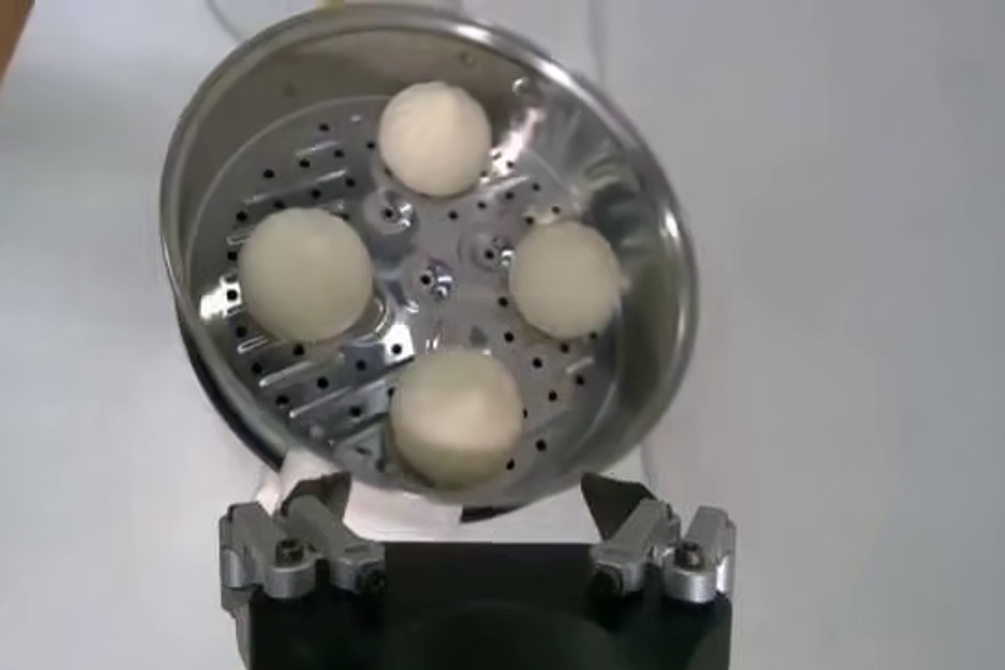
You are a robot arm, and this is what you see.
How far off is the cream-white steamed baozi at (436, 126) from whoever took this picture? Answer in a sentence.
It's roughly 37.5 cm from the lens.
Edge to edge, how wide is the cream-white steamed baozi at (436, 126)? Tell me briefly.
Somewhere near 6.9 cm.
